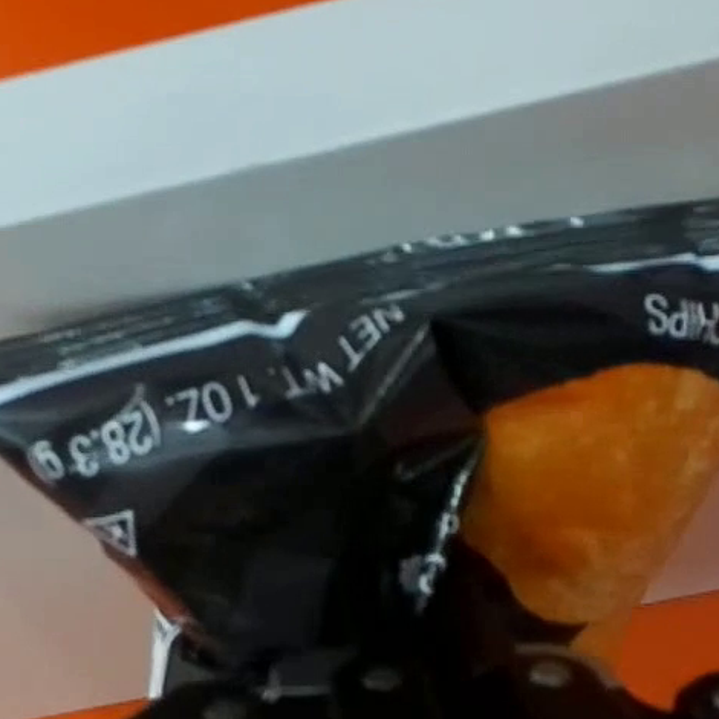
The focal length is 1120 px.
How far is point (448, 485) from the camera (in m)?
0.14
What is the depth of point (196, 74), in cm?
13.7
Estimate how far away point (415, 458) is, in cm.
14.3
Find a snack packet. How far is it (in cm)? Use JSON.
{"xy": [493, 386], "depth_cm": 14.2}
